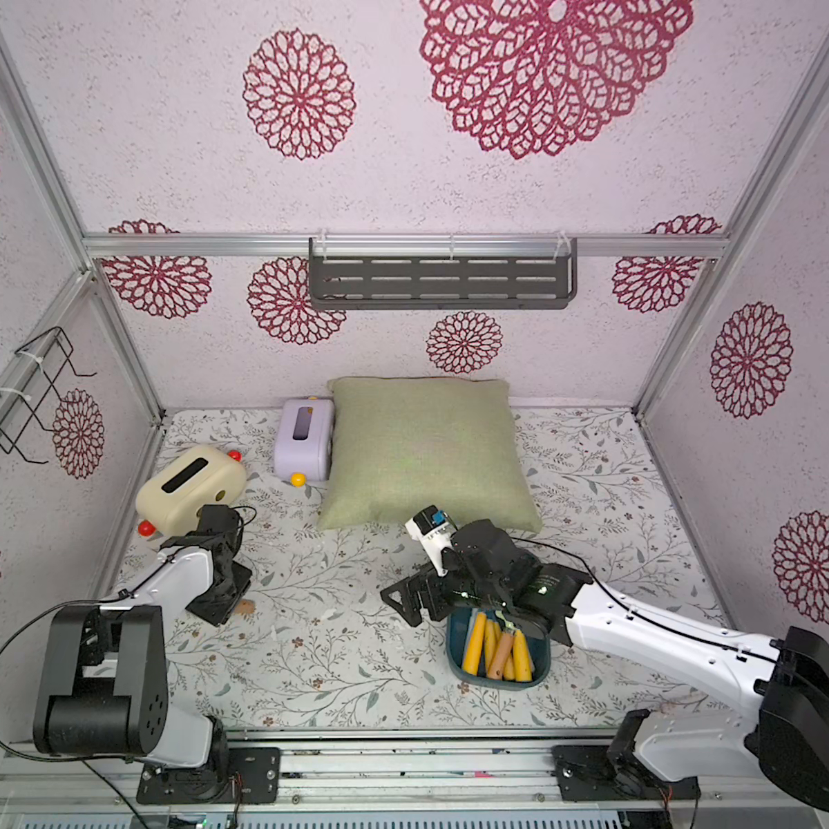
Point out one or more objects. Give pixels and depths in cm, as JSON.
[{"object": "purple toy toaster box", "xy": [306, 431], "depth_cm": 106.1}]
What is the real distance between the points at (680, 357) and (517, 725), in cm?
84.8
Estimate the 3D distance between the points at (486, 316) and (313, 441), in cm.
45.8
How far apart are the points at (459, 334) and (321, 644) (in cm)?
70.2
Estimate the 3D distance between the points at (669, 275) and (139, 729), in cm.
116.0
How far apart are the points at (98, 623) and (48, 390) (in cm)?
50.2
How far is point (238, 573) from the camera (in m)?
0.850
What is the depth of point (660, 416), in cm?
124.1
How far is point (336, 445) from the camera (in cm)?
107.2
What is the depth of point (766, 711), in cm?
41.9
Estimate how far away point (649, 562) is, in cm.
98.7
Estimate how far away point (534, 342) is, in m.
1.162
